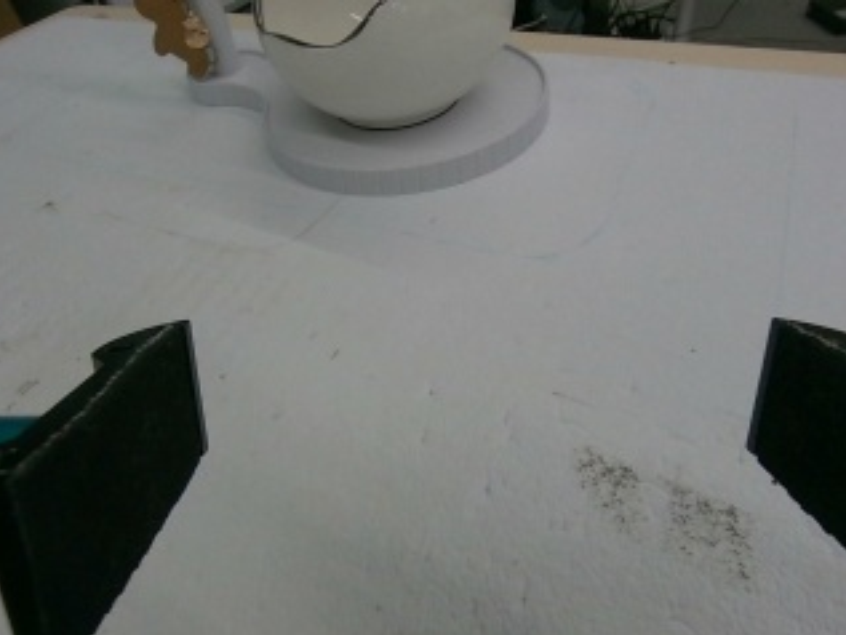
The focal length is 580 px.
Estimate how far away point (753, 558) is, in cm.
15.7
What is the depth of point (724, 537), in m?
0.161
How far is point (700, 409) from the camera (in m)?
0.190
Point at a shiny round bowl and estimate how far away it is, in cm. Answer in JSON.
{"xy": [380, 60], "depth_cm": 25.9}
